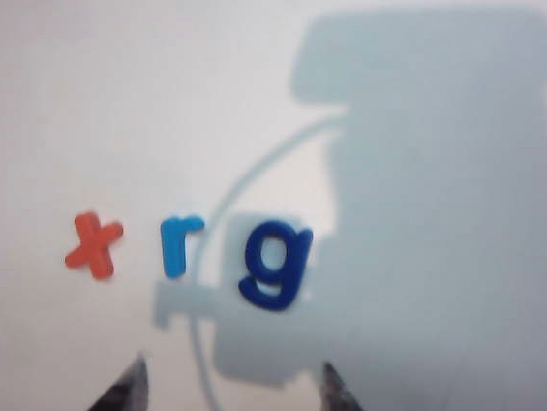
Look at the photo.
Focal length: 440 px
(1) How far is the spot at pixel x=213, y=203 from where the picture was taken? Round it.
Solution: around 17 cm
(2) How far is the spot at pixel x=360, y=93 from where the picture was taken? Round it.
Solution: around 15 cm
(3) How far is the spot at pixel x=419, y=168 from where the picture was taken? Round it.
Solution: around 15 cm
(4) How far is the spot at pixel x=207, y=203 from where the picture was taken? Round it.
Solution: around 17 cm
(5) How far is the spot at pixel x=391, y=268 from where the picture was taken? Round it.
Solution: around 15 cm
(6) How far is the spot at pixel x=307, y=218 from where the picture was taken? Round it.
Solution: around 16 cm
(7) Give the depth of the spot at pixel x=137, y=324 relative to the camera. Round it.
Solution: around 18 cm
